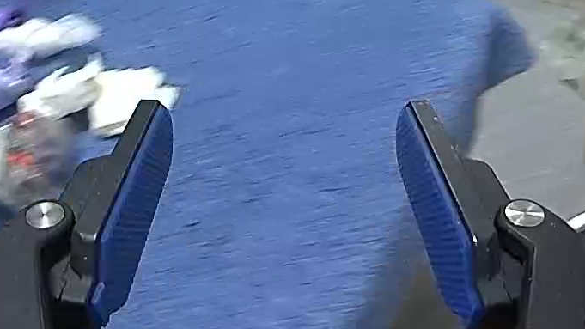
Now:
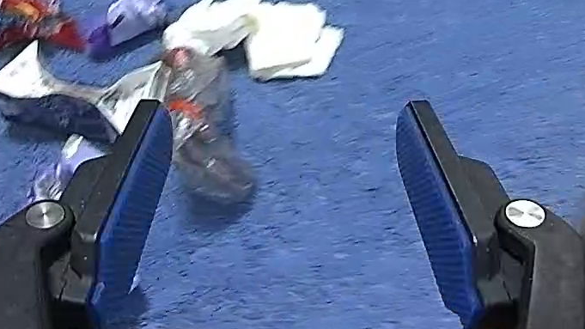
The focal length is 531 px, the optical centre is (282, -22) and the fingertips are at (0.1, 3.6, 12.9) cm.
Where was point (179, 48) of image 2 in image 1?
[25, 112]
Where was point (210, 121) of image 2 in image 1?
[43, 171]
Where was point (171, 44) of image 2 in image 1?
[22, 110]
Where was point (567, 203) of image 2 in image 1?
[382, 226]
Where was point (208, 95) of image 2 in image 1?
[44, 149]
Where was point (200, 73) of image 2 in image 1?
[40, 131]
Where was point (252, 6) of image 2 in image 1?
[95, 73]
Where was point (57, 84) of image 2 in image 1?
out of view
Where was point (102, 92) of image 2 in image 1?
out of view
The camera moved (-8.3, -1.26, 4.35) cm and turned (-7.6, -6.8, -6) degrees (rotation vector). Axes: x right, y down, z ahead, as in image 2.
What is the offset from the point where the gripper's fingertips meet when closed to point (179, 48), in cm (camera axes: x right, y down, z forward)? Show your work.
Same point in image 1: (25, 112)
Lens distortion: too large to triangulate
Depth by eye ≈ 31.9 cm
Right of the camera ≈ -6.4 cm
Down from the camera ≈ 4.3 cm
Offset = (right, down, depth) - fingertips = (-6.4, 4.3, 31.9) - (0.1, 3.6, 12.9) = (-6.5, 0.7, 19.0) cm
Is that point where the fingertips would close? no
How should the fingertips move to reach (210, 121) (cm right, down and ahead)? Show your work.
Same point in image 1: (43, 171)
Lens distortion: too large to triangulate
Depth by eye ≈ 28.0 cm
Right of the camera ≈ -4.0 cm
Down from the camera ≈ 7.8 cm
Offset = (right, down, depth) - fingertips = (-4.0, 7.8, 28.0) - (0.1, 3.6, 12.9) = (-4.1, 4.2, 15.1) cm
Is that point where the fingertips would close? no
